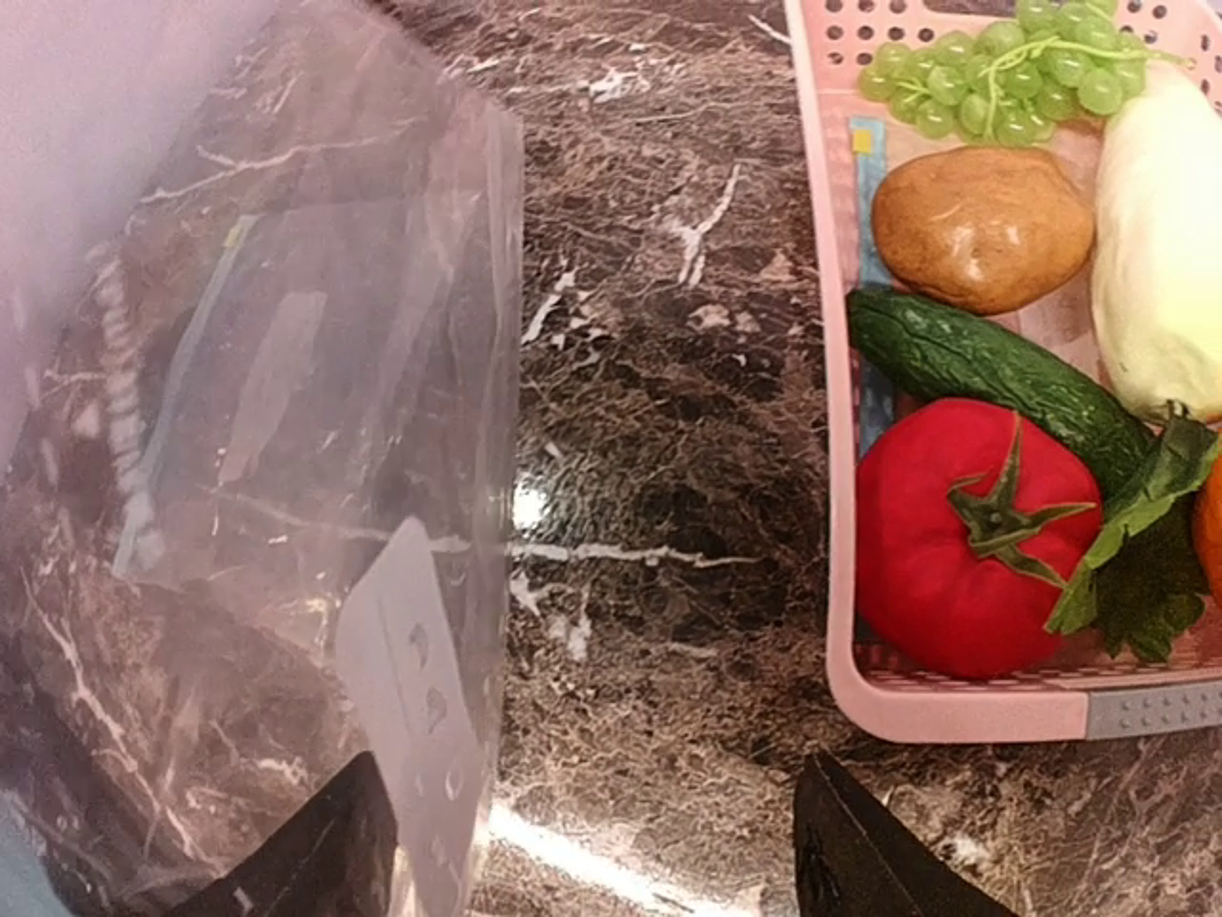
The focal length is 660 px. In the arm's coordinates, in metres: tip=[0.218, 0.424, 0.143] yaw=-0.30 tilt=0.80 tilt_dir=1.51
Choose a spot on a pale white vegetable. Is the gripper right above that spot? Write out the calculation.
Pale white vegetable: at (1156, 297)
Spot straight below the gripper: (689, 726)
Offset right in the picture ≈ 0.160 m
Offset up in the picture ≈ 0.110 m
Picture right, in the arm's axes = (cos(yaw), sin(yaw)) = (cos(-0.30), sin(-0.30)) = (0.955, -0.296)
Picture up, in the arm's axes = (-sin(yaw), cos(yaw)) = (0.296, 0.955)
Move = offset right × picture right + offset up × picture up = 0.160 × (0.955, -0.296) + 0.110 × (0.296, 0.955) = (0.185, 0.058) m
Goal = tip + move = (0.218, 0.424) + (0.185, 0.058) = (0.403, 0.482) m
Distance to move = √(0.185² + 0.058²) = 0.194 m
Lined up (within 0.02 m)? 0.194 ≥ 0.02, so no
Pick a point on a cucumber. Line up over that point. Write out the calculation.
Cucumber: at (940, 352)
Spot straight below the gripper: (689, 726)
Offset right in the picture ≈ 0.094 m
Offset up in the picture ≈ 0.115 m
Picture right, in the arm's axes = (cos(yaw), sin(yaw)) = (cos(-0.30), sin(-0.30)) = (0.955, -0.296)
Picture up, in the arm's axes = (-sin(yaw), cos(yaw)) = (0.296, 0.955)
Move = offset right × picture right + offset up × picture up = 0.094 × (0.955, -0.296) + 0.115 × (0.296, 0.955) = (0.124, 0.082) m
Goal = tip + move = (0.218, 0.424) + (0.124, 0.082) = (0.342, 0.506) m
Distance to move = √(0.124² + 0.082²) = 0.149 m
Already lined up (within 0.02 m)? 0.149 ≥ 0.02, so no
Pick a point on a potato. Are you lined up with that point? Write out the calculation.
Potato: at (982, 228)
Spot straight below the gripper: (689, 726)
Offset right in the picture ≈ 0.115 m
Offset up in the picture ≈ 0.151 m
Picture right, in the arm's axes = (cos(yaw), sin(yaw)) = (cos(-0.30), sin(-0.30)) = (0.955, -0.296)
Picture up, in the arm's axes = (-sin(yaw), cos(yaw)) = (0.296, 0.955)
Move = offset right × picture right + offset up × picture up = 0.115 × (0.955, -0.296) + 0.151 × (0.296, 0.955) = (0.155, 0.110) m
Goal = tip + move = (0.218, 0.424) + (0.155, 0.110) = (0.373, 0.534) m
Distance to move = √(0.155² + 0.110²) = 0.190 m
Lined up (within 0.02 m)? 0.190 ≥ 0.02, so no
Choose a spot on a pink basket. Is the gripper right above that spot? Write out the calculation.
Pink basket: at (1093, 696)
Spot straight below the gripper: (689, 726)
Offset right in the picture ≈ 0.105 m
Offset up in the picture ≈ 0.004 m
Picture right, in the arm's axes = (cos(yaw), sin(yaw)) = (cos(-0.30), sin(-0.30)) = (0.955, -0.296)
Picture up, in the arm's axes = (-sin(yaw), cos(yaw)) = (0.296, 0.955)
Move = offset right × picture right + offset up × picture up = 0.105 × (0.955, -0.296) + 0.004 × (0.296, 0.955) = (0.101, -0.027) m
Goal = tip + move = (0.218, 0.424) + (0.101, -0.027) = (0.319, 0.397) m
Distance to move = √(0.101² + (-0.027)²) = 0.105 m
Lined up (within 0.02 m)? 0.105 ≥ 0.02, so no
